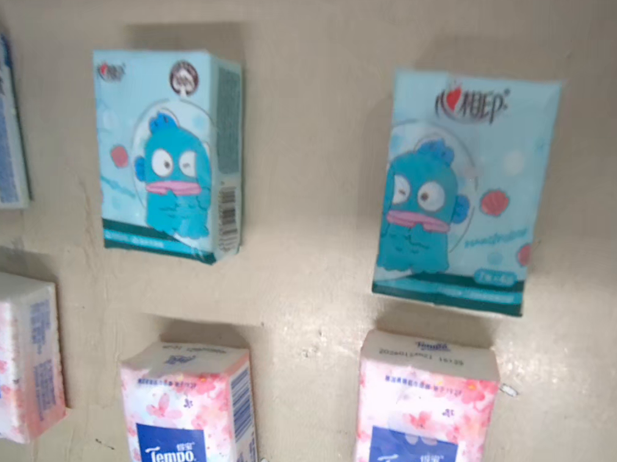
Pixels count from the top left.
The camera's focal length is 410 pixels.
To hide the light-blue cartoon packet seen at [472, 127], which half of the photo should you cover, the left or right?
right
If the light-blue cartoon packet seen at [472, 127] were pushed a little toward the right edge of the frame, would it get farther from the centre?
yes
